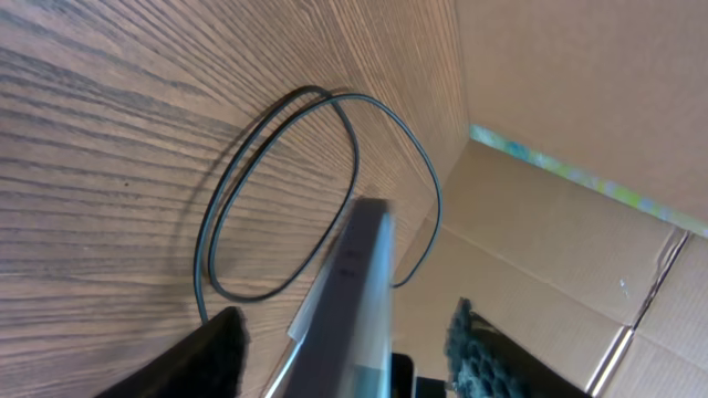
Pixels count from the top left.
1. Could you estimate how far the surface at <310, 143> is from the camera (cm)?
Roughly 31.2 centimetres.
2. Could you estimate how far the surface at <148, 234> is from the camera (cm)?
Roughly 21.6 centimetres.
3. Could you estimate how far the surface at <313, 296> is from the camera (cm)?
Roughly 46.9 centimetres.
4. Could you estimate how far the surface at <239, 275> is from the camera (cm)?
Roughly 31.6 centimetres.
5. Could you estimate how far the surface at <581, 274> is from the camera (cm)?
Roughly 69.9 centimetres.
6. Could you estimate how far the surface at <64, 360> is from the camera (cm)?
Roughly 20.8 centimetres.
